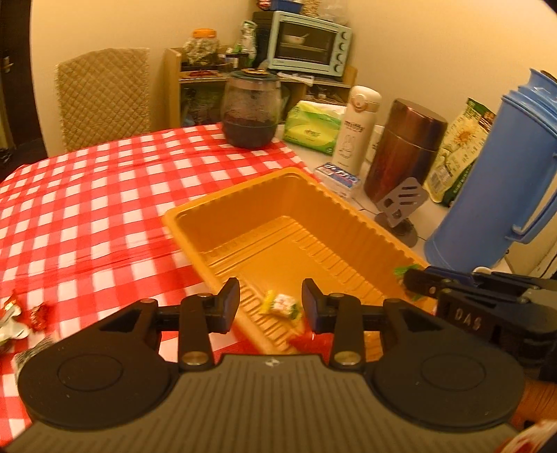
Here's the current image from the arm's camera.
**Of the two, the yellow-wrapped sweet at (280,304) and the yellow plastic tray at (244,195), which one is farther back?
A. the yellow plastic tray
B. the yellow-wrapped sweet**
A

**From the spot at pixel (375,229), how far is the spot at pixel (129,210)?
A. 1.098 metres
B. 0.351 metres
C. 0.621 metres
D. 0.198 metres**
B

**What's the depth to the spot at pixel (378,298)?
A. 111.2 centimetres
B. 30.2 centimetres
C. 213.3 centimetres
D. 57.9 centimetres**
B

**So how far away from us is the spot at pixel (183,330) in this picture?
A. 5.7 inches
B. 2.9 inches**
B

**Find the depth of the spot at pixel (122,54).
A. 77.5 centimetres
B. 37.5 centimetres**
A

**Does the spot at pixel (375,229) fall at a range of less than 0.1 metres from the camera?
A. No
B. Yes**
A

